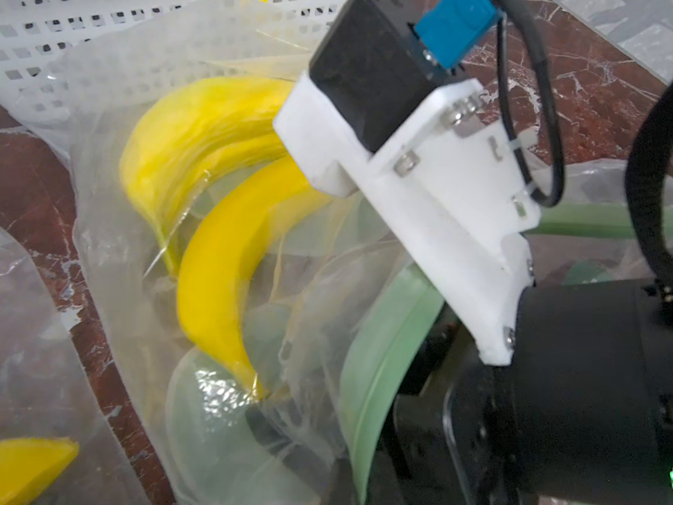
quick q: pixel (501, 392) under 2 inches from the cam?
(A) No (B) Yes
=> A
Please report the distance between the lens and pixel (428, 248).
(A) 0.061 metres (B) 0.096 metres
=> B
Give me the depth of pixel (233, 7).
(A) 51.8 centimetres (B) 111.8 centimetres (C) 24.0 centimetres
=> C
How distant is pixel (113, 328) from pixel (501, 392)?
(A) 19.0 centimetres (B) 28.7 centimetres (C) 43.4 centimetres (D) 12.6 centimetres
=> A
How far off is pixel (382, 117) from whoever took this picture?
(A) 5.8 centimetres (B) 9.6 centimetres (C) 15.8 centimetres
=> B
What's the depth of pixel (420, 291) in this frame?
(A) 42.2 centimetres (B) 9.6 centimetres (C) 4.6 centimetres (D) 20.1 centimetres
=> B
